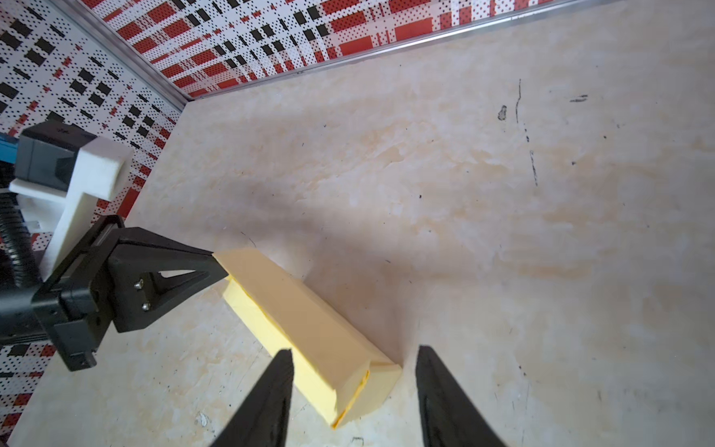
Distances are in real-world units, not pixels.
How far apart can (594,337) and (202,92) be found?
2.912ft

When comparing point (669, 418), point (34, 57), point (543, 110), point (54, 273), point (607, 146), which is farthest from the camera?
point (34, 57)

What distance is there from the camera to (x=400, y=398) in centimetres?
26.6

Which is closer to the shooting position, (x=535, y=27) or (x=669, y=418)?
(x=669, y=418)

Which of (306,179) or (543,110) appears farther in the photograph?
(306,179)

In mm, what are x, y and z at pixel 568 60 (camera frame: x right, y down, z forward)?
(254, -185, 327)

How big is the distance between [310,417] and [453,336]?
0.17 meters

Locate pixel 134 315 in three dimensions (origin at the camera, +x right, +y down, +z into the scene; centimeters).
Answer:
(-17.6, 6.8, 21.2)

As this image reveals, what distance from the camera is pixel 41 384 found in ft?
1.59

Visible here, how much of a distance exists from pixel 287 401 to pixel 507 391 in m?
0.22

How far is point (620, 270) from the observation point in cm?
23.8

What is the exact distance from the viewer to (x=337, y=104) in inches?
18.14

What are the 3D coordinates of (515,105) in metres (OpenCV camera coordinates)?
(0.193, -0.135, 0.332)

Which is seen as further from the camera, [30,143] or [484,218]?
[484,218]

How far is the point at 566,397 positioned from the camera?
223mm

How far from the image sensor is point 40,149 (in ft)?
0.49

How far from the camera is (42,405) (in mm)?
462

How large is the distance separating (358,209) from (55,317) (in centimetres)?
28.2

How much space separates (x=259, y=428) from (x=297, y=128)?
0.46 metres

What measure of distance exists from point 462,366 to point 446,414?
0.22 meters

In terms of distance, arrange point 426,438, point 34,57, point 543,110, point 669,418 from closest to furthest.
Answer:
1. point 426,438
2. point 669,418
3. point 543,110
4. point 34,57

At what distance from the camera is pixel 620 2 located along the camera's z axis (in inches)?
12.99

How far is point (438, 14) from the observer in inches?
17.74
